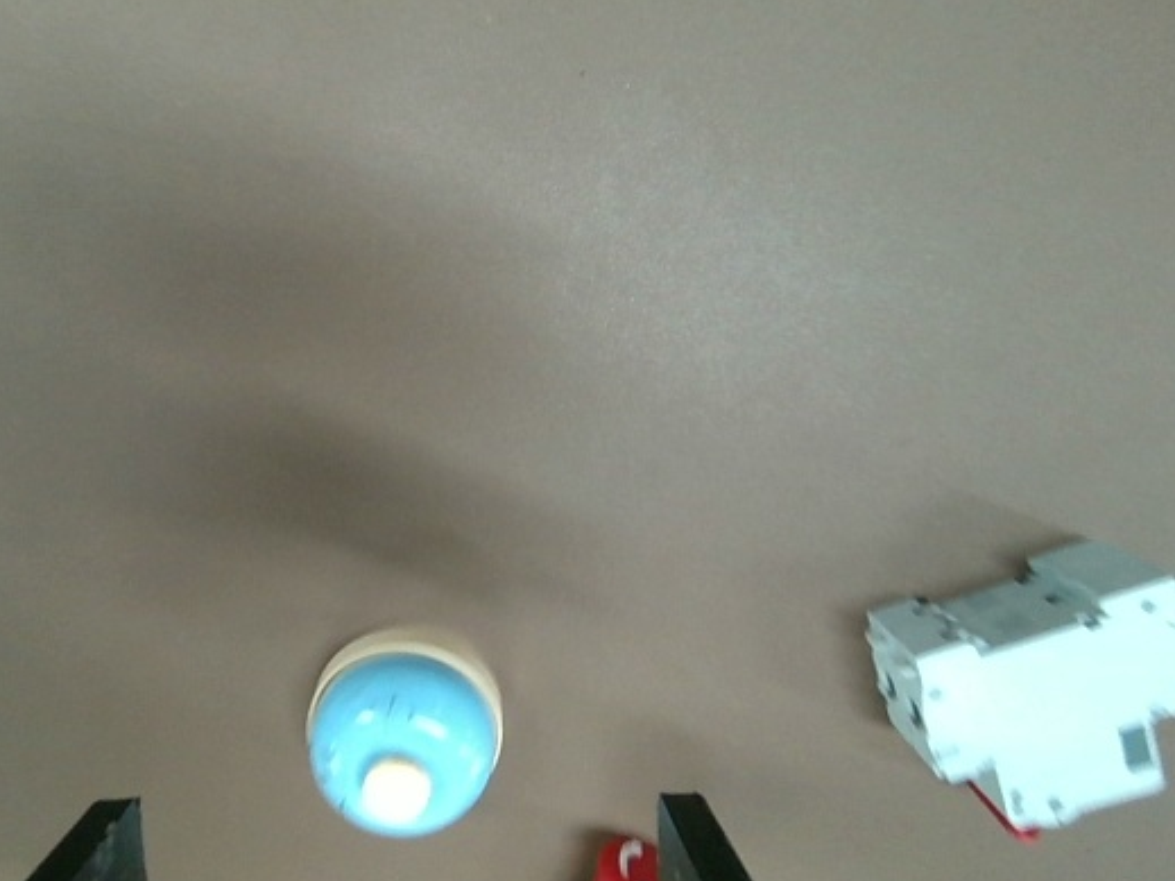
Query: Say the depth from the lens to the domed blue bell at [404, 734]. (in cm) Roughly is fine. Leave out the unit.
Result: 26
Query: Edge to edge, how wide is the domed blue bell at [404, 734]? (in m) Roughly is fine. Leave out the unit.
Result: 0.06
